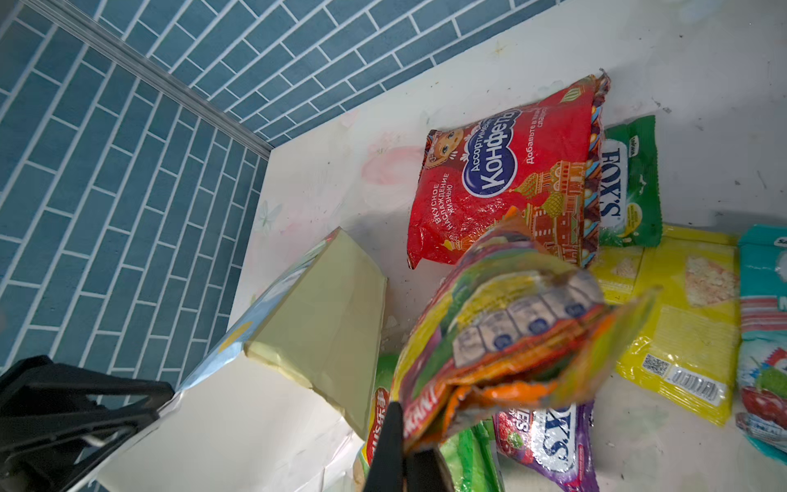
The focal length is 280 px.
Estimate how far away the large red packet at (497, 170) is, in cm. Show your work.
Real size: about 20.8 cm
Edge pixels: (421, 171), (600, 169)
Size in the image = sqrt((600 - 421)^2 + (171 - 169)^2) = 179 px
Depth = focal length * real size / size in the image = 280 * 20.8 / 179 = 32.5 cm
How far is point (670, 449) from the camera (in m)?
0.234
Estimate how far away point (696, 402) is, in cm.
22.2
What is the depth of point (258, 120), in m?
0.748
